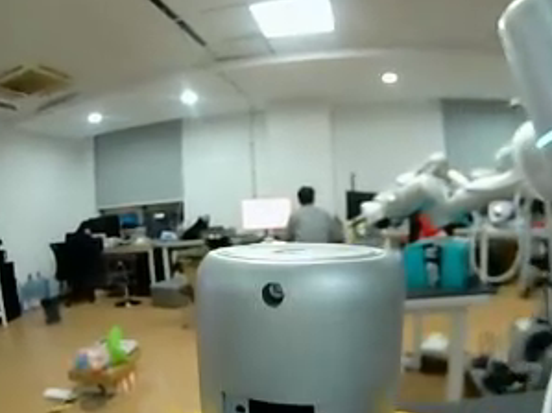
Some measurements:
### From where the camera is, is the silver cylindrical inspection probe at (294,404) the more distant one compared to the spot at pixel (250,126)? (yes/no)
no

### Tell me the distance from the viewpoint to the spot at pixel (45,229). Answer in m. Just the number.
4.71

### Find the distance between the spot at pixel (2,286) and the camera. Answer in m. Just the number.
3.85

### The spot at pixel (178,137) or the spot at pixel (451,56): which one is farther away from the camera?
spot at pixel (178,137)

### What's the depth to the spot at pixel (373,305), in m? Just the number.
0.07

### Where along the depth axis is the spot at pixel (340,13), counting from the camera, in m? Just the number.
2.90

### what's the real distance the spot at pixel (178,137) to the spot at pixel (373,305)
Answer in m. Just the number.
5.33

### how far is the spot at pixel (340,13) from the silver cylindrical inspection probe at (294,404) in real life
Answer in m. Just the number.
3.31

